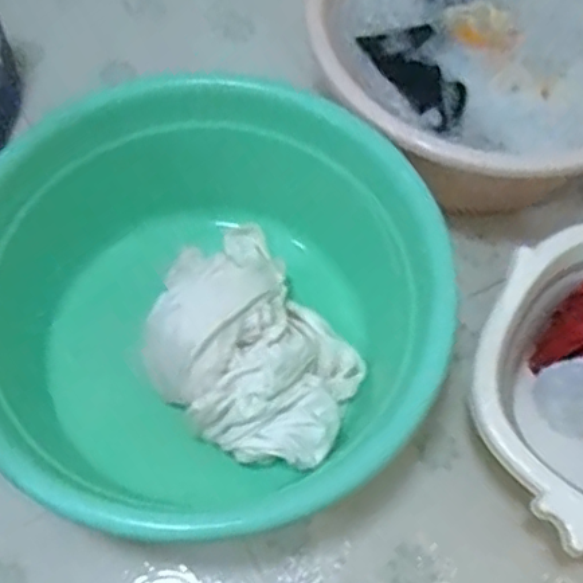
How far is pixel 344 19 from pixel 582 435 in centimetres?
45.0

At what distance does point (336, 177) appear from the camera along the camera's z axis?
712mm

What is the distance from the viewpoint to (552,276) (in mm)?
663

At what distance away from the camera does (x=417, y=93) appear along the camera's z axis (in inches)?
28.74

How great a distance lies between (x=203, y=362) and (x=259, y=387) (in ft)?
0.173

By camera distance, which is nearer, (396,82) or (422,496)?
(422,496)

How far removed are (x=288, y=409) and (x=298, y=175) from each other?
9.08 inches

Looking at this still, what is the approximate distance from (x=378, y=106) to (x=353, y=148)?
110mm

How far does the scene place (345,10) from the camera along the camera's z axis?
761 mm

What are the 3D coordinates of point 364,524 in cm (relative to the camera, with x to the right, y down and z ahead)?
(6.2, 19.6, 63.2)

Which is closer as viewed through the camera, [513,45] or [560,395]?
[560,395]

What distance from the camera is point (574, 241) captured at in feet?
2.191

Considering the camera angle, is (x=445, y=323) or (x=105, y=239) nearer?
(x=445, y=323)

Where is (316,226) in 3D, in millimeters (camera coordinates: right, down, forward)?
(25, -64, 752)

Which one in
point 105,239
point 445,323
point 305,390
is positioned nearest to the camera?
point 445,323

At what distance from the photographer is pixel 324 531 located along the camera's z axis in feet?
2.065

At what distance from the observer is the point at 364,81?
71.5 cm

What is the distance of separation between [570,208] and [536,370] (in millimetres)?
192

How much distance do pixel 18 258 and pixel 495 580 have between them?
482 millimetres

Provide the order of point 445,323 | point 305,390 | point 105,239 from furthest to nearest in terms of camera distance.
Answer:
point 105,239 → point 305,390 → point 445,323

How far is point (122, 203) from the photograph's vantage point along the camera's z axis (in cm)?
68.2

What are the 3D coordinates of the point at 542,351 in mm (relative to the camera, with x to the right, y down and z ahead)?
(225, 54, 684)

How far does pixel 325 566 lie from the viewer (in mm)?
618
